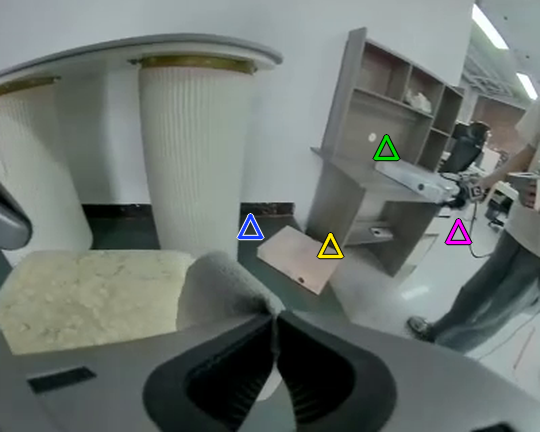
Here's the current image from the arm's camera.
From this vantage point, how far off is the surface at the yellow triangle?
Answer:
That's 1086 mm.
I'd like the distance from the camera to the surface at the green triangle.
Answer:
About 1214 mm from the camera.
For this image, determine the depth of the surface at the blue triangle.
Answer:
1153 mm from the camera.
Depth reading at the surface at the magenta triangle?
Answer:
Somewhere near 2095 mm.
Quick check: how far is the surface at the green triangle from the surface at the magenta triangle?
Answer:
2007 mm or so.
